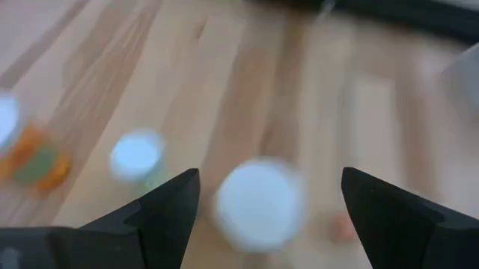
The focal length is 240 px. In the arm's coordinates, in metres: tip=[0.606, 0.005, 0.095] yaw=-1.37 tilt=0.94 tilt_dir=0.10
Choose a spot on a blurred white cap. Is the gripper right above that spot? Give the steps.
Blurred white cap: pixel (260, 203)
Going straight down, the gripper lands at: (255, 192)
Gap right in the image ≈ 0.002 m
Gap up in the image ≈ -0.005 m
Image right, in the arm's axes = (cos(yaw), sin(yaw)) = (cos(-1.37), sin(-1.37)) = (0.199, -0.980)
Image up, in the arm's axes = (-sin(yaw), cos(yaw)) = (0.980, 0.199)
Move = gap right · image right + gap up · image up = 0.002 · (0.199, -0.980) + (-0.005) · (0.980, 0.199) = (-0.005, -0.003) m
New position = tip + move = (0.606, 0.005) + (-0.005, -0.003) = (0.601, 0.002) m
Distance to move = √((-0.005)² + (-0.003)²) = 0.006 m
Lined up (within 0.02 m)? 0.006 < 0.02, so yes
